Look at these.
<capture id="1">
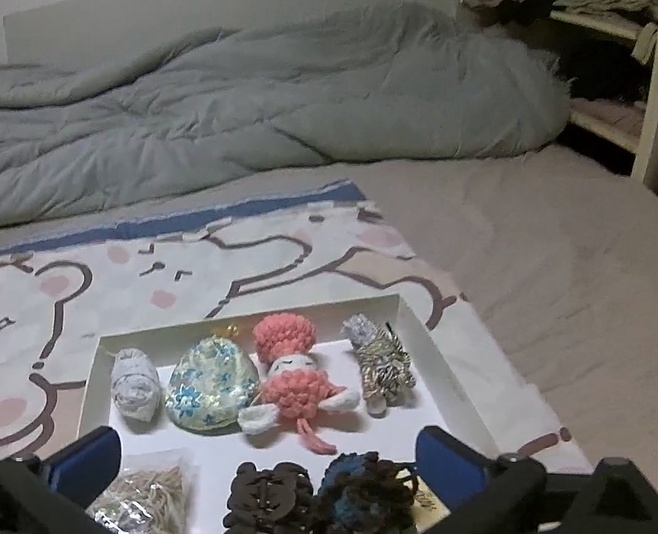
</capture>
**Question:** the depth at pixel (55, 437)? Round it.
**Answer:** 36 cm

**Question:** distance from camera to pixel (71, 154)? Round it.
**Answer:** 78 cm

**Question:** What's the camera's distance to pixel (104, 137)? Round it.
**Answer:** 83 cm

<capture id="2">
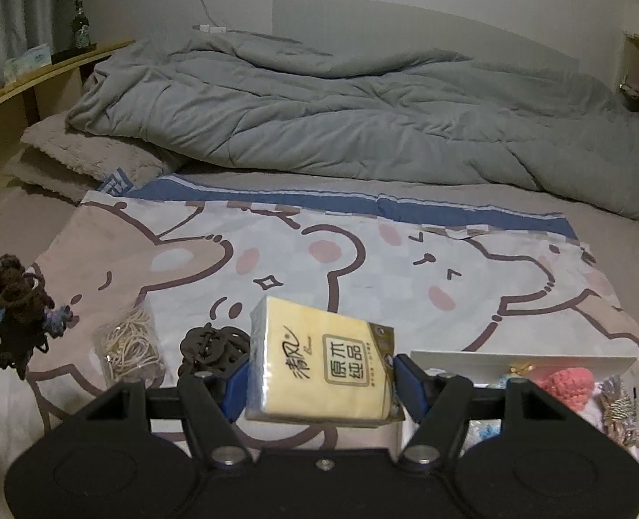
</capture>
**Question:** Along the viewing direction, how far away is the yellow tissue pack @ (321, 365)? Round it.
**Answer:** 12 cm

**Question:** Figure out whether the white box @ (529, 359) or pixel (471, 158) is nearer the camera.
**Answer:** the white box @ (529, 359)

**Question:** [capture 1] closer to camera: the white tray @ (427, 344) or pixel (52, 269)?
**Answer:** the white tray @ (427, 344)

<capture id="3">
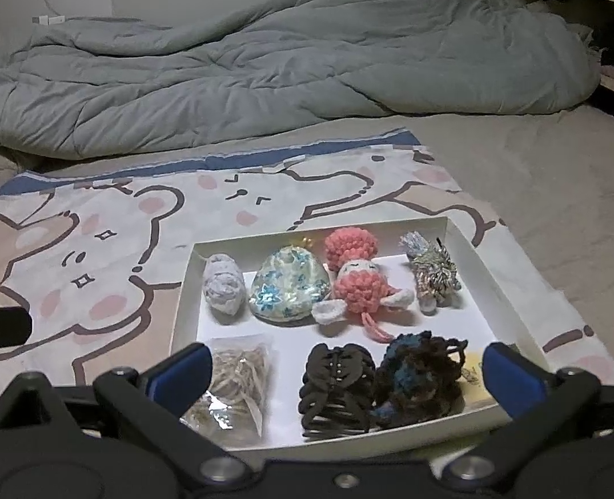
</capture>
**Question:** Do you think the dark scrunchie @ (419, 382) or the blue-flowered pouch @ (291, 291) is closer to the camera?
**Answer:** the dark scrunchie

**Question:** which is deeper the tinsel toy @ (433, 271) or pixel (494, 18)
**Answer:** pixel (494, 18)

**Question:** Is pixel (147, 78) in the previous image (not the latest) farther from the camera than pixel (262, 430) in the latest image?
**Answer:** yep

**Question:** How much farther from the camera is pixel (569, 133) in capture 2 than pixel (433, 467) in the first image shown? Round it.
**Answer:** 57 cm

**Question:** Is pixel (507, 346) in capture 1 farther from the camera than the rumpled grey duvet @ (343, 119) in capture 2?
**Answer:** nope

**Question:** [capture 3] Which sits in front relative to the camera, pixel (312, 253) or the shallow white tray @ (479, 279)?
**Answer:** the shallow white tray @ (479, 279)

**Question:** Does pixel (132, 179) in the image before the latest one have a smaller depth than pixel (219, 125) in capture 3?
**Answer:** yep

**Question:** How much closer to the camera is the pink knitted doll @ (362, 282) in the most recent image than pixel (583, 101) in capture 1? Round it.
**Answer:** 68 cm

